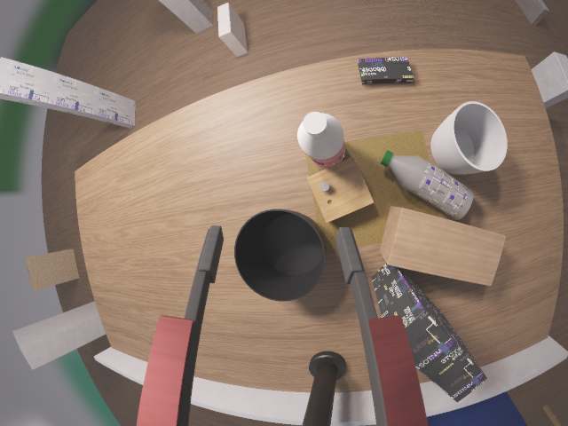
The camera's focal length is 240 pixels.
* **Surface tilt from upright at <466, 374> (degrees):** 90°
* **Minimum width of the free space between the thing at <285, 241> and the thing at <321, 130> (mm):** 91 millimetres
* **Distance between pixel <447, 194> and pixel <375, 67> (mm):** 295 millimetres
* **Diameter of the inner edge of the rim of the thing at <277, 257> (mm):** 155 millimetres
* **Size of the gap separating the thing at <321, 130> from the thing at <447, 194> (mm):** 71 millimetres
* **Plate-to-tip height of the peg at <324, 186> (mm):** 14 millimetres
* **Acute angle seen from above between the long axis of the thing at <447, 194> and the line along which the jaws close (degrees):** 26°
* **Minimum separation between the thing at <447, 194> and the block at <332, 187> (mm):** 42 millimetres
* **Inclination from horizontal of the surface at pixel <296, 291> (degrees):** 85°
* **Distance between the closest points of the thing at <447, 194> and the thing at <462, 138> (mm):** 11 millimetres
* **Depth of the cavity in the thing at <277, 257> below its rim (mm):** 107 millimetres
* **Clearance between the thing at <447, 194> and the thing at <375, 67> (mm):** 156 millimetres
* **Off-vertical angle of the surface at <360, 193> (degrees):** 90°
